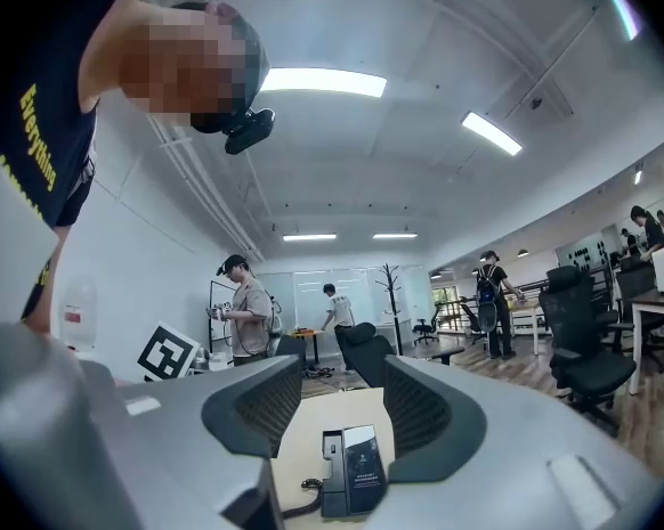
**What distance separates point (207, 329) from the camera? (Unit: feet) Digits only.**
7.8

**Point (220, 243) — depth? (Unit: feet) Digits only.**
10.9

**Quick one: depth of point (422, 265)? (Unit: feet) Digits only.**
17.3

**I'd like the distance from the camera to point (354, 265). (Unit: feet) Digits only.**
16.5

